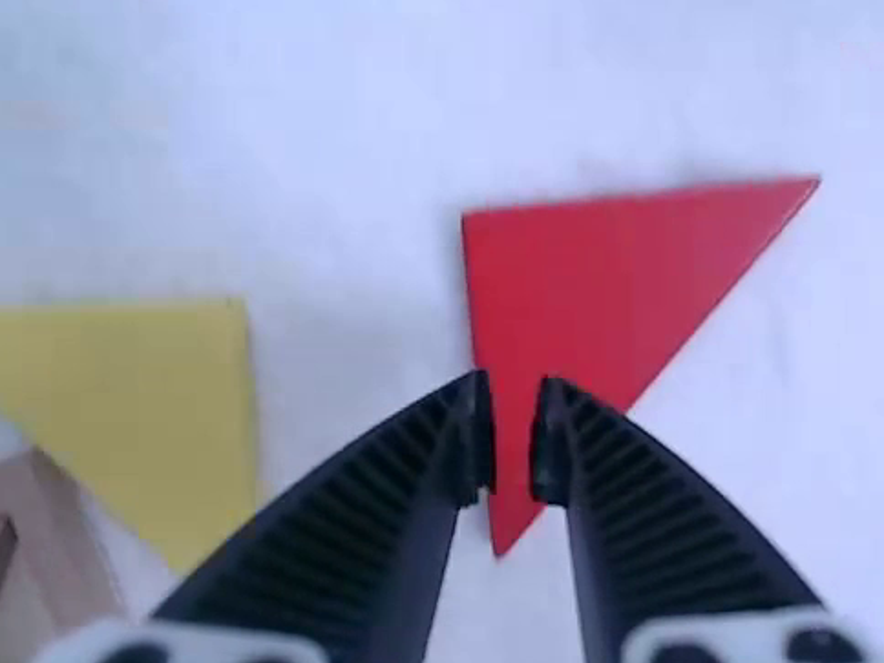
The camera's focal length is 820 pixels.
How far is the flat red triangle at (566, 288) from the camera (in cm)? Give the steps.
Physical size ≈ 5.0 cm
Edge pixels: (475, 210), (662, 370)
Size in pixels = √((662 − 475)² + (370 − 210)²) = 246 px
Depth = focal length × physical size / size in pixels = 820 × 5.0 / 246 = 16.7 cm
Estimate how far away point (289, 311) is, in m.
0.169
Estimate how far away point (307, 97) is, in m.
0.163
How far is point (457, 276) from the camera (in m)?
0.167
